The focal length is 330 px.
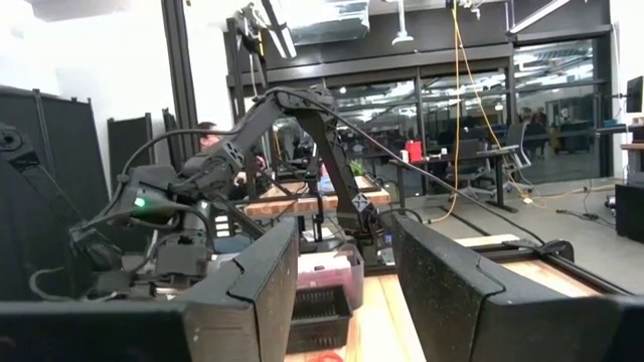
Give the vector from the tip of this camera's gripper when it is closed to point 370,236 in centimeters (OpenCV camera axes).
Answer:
(9.8, 10.8, 60.0)

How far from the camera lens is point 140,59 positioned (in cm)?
378.4

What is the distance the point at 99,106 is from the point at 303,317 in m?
3.981

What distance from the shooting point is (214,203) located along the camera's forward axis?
48.6cm

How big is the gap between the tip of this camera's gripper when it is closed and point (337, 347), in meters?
0.424

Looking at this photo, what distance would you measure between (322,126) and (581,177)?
5.878 m

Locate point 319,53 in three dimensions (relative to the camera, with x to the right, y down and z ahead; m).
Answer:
(-0.014, -1.674, 4.374)

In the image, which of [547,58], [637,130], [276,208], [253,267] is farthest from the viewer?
[547,58]

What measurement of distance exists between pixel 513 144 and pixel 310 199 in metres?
4.008

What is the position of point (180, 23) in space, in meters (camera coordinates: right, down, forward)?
(-0.310, -0.343, 0.717)

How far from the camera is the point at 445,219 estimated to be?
157.26 inches

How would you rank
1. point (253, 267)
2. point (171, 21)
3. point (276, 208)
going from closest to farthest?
1. point (253, 267)
2. point (171, 21)
3. point (276, 208)

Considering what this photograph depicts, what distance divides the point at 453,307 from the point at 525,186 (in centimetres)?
551.8

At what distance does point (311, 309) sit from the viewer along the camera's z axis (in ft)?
1.817

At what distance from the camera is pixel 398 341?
1.541ft

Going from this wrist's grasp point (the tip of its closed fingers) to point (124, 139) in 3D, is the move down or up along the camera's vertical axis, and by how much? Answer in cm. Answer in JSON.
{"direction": "up", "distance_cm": 45.4}

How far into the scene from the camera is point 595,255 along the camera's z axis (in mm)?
2533

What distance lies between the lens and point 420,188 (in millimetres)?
5024

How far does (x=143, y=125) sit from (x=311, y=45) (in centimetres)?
232.5

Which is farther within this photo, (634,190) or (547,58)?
(547,58)

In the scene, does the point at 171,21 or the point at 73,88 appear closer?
the point at 171,21

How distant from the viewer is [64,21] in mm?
3377

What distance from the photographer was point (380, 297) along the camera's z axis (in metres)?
0.611

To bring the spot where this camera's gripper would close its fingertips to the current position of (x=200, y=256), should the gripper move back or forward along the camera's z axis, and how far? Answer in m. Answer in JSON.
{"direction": "forward", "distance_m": 0.298}

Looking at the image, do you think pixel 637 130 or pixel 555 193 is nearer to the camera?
pixel 637 130

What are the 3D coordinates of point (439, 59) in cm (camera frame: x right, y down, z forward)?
(161.8, -161.9, 442.9)

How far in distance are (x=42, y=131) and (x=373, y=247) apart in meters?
3.295
